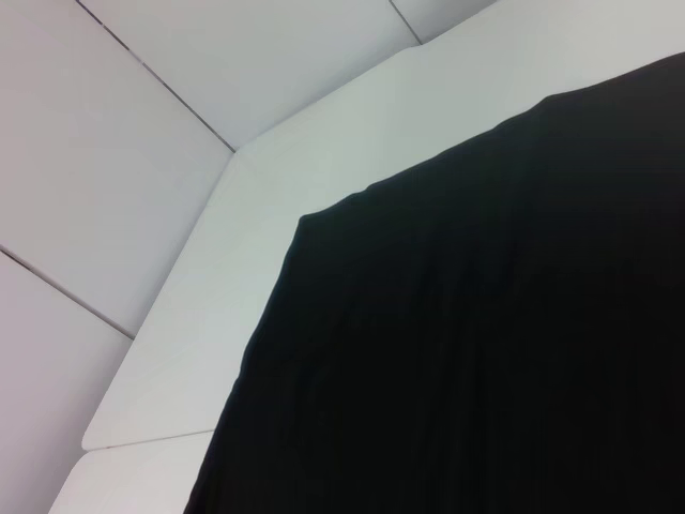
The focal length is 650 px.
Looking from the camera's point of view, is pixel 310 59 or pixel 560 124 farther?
pixel 310 59

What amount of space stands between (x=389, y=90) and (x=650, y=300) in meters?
0.563

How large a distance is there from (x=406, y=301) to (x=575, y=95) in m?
0.241

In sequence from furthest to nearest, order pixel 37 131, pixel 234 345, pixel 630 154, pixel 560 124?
1. pixel 37 131
2. pixel 234 345
3. pixel 560 124
4. pixel 630 154

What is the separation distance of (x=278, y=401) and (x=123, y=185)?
1.797 ft

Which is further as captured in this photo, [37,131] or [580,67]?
[37,131]

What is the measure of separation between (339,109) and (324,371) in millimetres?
503

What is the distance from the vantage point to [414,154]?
729 millimetres

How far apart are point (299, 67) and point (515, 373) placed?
723 mm

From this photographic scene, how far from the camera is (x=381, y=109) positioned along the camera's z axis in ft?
2.845

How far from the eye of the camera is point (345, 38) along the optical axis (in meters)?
0.973

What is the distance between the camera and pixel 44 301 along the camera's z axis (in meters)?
0.881

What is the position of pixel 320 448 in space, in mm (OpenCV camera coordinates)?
(-23, 153, 524)

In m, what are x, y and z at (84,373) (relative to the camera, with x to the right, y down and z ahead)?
(-0.364, 0.158, 0.900)

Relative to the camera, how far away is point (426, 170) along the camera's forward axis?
68.6 cm

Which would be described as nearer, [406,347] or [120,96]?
[406,347]

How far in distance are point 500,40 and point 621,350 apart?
0.483 m

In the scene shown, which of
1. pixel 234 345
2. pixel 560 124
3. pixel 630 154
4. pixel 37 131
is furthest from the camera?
pixel 37 131

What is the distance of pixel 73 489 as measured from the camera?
30.41 inches

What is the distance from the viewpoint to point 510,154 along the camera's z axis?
1.972 ft

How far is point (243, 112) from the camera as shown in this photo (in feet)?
3.653

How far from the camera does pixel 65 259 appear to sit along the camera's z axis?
35.98 inches

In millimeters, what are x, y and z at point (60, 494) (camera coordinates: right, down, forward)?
(-349, 285, 792)
